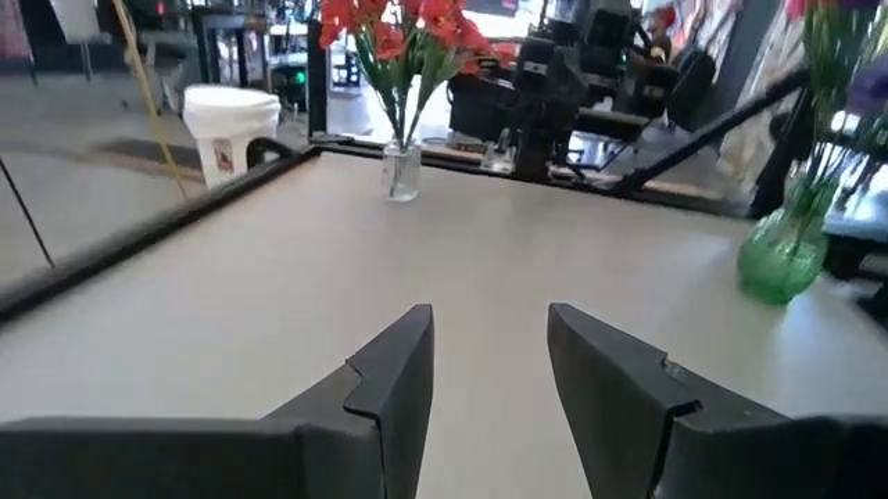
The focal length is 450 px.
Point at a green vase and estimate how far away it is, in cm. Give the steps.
Position in the image: (781, 255)
Endpoints: (773, 304), (793, 188)
Span in the image = √((793 - 773)² + (304 - 188)²) = 118 px
Actual span ≈ 12.3 cm
Depth = focal length × actual span / span in the image = 450 × 12.3 / 118 = 46.9 cm
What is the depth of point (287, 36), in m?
3.833
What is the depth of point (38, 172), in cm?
250.6
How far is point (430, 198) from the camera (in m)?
0.628
